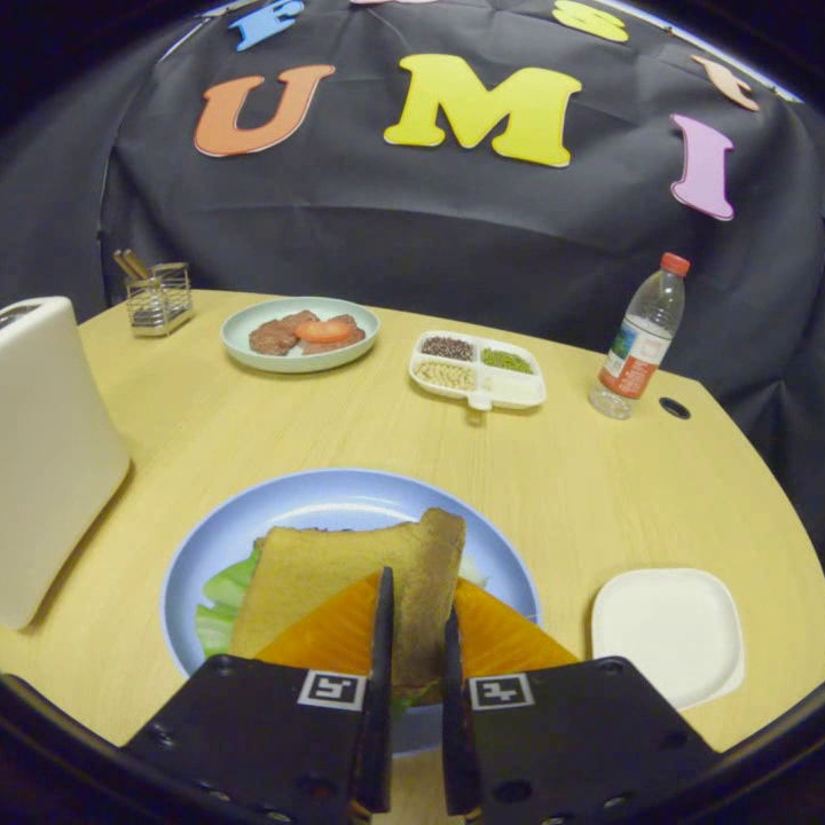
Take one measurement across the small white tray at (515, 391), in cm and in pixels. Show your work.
True size ≈ 16.6 cm
Edge pixels: (411, 359), (544, 386)
Size in the image = √((544 - 411)² + (386 - 359)²) = 136 px
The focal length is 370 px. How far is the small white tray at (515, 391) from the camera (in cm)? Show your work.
Distance = focal length · true size / size in the image = 370 · 16.6 / 136 = 45.2 cm
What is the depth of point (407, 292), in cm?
68.0
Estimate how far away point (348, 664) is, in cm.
7.6
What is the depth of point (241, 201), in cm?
53.8
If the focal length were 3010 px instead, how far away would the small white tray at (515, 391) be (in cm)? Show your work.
Distance = focal length · true size / size in the image = 3010 · 16.6 / 136 = 367.4 cm
